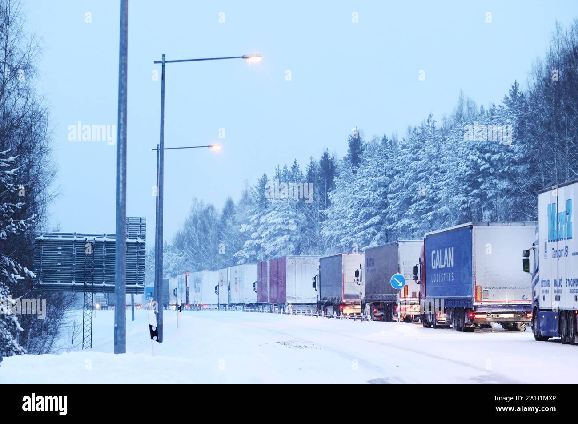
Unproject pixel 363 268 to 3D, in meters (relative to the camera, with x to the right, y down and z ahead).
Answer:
(4.17, 3.16, 52.06)

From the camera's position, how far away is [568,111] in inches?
2042

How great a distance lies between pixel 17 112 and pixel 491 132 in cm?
3815

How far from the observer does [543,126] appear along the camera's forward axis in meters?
54.1

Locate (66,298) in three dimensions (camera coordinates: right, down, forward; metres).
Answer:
(-14.04, 5.44, 58.28)

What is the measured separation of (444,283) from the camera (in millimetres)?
35594

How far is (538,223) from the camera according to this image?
89.9ft

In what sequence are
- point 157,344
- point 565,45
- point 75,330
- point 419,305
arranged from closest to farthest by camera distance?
point 157,344
point 419,305
point 565,45
point 75,330

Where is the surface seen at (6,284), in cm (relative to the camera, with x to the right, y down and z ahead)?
(-894, 231, 2923)

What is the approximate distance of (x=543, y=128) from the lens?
5478 cm

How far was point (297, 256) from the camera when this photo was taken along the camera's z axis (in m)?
68.6

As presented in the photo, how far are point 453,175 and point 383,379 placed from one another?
2046 inches

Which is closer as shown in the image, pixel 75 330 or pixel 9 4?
pixel 9 4

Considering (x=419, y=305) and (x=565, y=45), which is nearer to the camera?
(x=419, y=305)

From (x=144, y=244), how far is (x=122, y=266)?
2295cm

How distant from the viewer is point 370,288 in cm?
4850

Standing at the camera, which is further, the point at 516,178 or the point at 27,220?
the point at 516,178

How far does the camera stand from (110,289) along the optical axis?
1628 inches

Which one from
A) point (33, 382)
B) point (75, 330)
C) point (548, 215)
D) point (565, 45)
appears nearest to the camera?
point (33, 382)

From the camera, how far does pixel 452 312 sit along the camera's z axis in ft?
117

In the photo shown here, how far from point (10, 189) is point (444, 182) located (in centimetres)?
4678

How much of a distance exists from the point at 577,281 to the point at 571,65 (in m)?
30.9
